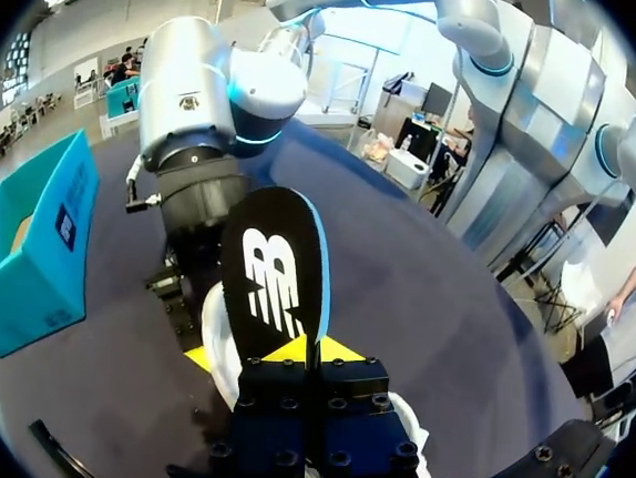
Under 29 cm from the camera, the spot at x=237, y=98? Yes
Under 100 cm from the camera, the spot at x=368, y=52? No
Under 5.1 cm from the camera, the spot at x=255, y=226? No
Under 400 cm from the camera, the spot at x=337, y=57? Yes
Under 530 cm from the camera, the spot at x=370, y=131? Yes
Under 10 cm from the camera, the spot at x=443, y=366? No
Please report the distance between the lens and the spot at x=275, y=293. Along the camera's viewing axis, the spot at x=275, y=293 is 12 cm out.
